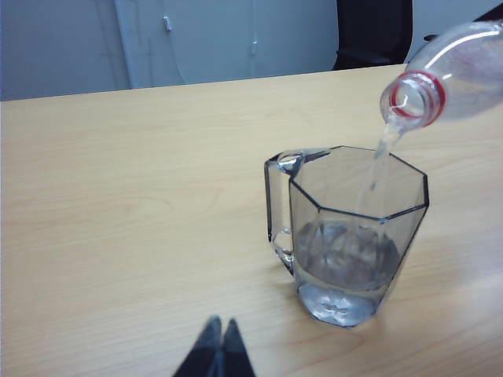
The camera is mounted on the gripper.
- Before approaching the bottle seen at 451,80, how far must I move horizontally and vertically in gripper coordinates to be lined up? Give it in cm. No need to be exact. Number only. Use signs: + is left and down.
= (-11, -4)
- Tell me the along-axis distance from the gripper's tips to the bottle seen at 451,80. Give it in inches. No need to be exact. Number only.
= 5
